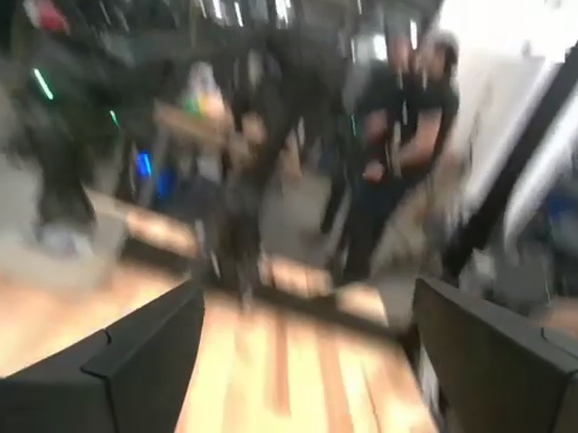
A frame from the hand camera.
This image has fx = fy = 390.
more distant: the spot at 460,379 or the spot at 571,197 = spot at 571,197
distance from camera to the spot at 176,397 (centimeters) = 8
which nearer the spot at 100,276 vs the spot at 49,408 = spot at 49,408
range to the spot at 217,51 (centimeters) = 49
lens-to-spot at 71,331 distance (centimeters) = 48
